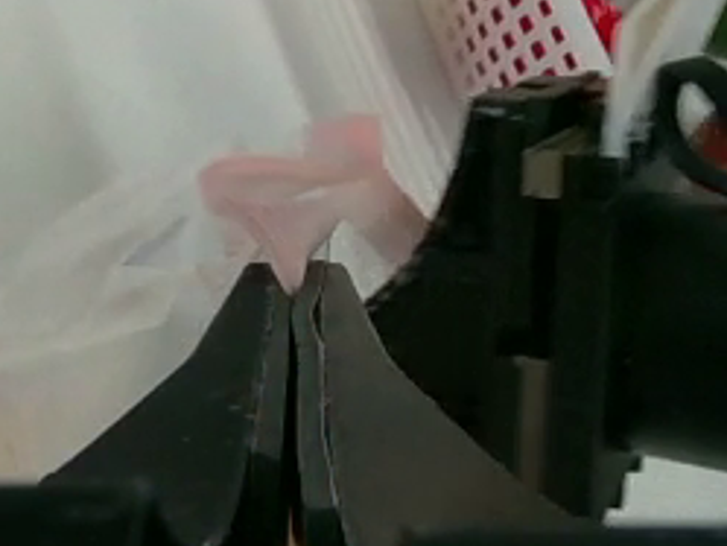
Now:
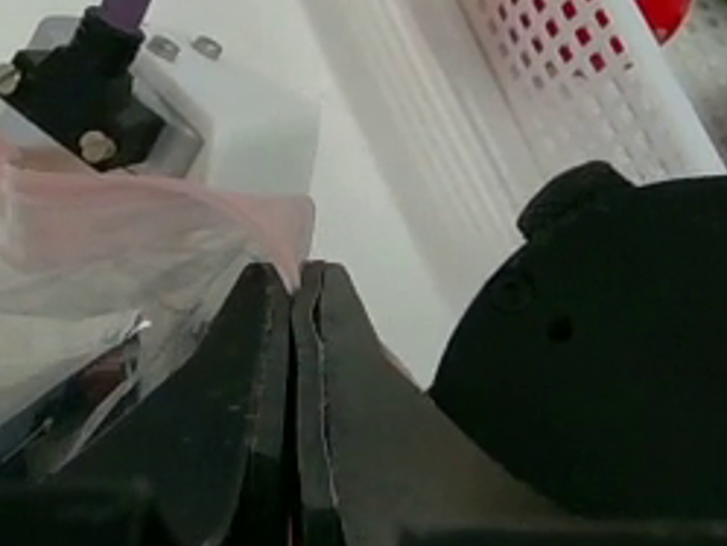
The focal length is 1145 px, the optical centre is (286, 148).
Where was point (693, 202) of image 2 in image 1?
moved
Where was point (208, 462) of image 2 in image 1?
on the gripper
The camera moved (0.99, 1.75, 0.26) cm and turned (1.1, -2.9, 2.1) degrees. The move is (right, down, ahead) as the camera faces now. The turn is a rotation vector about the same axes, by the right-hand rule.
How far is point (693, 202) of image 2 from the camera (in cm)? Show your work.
Match in image 1: it moved, so can't triangulate
Depth by eye ≈ 11.2 cm
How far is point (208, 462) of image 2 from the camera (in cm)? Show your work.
Match in image 1: it moves with the camera, so can't triangulate
Depth by eye ≈ 8.4 cm
